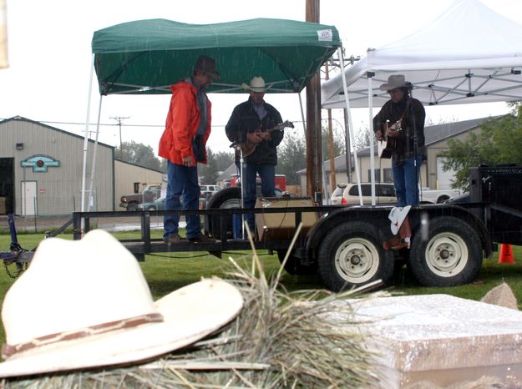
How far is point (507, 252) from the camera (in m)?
10.641
